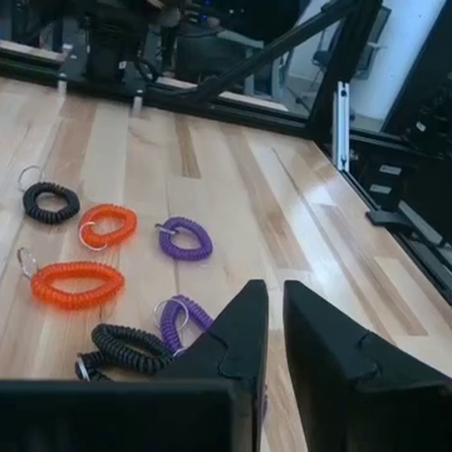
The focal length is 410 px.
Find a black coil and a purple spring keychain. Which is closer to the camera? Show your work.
Black coil: at (49, 217), depth: about 33.2 cm
Purple spring keychain: at (177, 224), depth: about 37.4 cm
Comparison: 33.2 < 37.4
Answer: black coil
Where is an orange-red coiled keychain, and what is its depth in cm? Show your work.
Position in the image: (70, 270)
Endpoints: (24, 274), (116, 293)
Size in pixels = sqrt((116 - 24)^2 + (293 - 274)^2) = 94 px
True size: about 6.5 cm
Depth = focal length * true size / size in pixels = 410 * 6.5 / 94 = 28.4 cm
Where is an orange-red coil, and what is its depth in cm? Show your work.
Position in the image: (107, 211)
Endpoints: (79, 226), (134, 226)
Size in pixels = 134 - 79 = 55 px
True size: about 4.5 cm
Depth = focal length * true size / size in pixels = 410 * 4.5 / 55 = 33.5 cm
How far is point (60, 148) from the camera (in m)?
0.442
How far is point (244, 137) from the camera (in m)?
0.635
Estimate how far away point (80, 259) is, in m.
0.310
